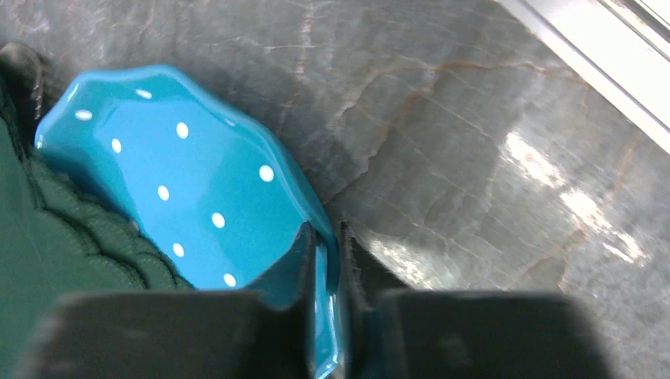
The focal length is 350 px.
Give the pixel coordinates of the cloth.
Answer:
[45, 260]

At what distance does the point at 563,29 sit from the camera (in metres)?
0.111

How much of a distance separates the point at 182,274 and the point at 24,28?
0.541 feet

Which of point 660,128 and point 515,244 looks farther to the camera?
point 515,244

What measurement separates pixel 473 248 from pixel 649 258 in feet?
0.191

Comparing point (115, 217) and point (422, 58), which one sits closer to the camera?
point (422, 58)

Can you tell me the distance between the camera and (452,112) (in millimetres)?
130

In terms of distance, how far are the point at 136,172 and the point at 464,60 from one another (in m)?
0.163

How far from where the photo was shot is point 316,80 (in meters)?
0.144

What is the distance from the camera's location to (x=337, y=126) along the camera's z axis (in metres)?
0.147

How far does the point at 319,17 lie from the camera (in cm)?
13.6

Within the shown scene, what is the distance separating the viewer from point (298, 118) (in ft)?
0.497

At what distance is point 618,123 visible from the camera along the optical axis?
0.113 meters

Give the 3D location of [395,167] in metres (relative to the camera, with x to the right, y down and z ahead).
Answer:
(0.025, -0.009, 0.143)

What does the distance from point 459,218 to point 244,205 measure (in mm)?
96

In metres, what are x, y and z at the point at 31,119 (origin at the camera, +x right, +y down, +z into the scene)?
(-0.183, -0.043, 0.205)

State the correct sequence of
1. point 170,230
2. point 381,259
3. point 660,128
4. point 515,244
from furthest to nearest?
point 170,230
point 381,259
point 515,244
point 660,128

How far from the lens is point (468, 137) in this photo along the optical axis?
0.130 m
